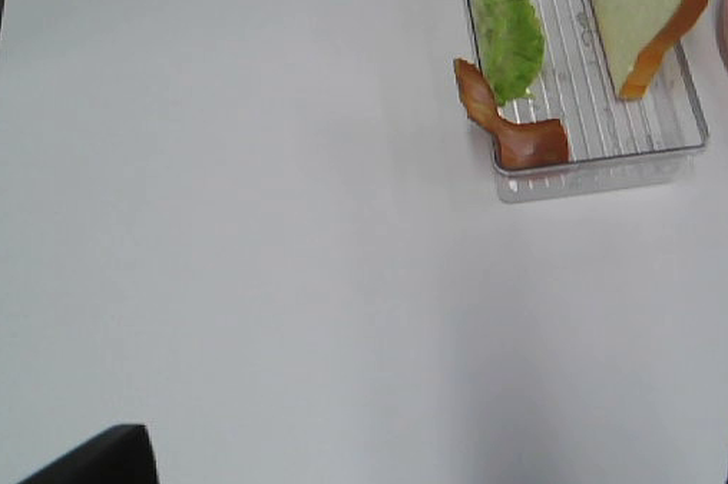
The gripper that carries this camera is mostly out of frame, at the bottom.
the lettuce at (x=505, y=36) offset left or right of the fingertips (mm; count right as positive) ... 50
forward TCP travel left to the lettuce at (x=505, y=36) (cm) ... 41.7
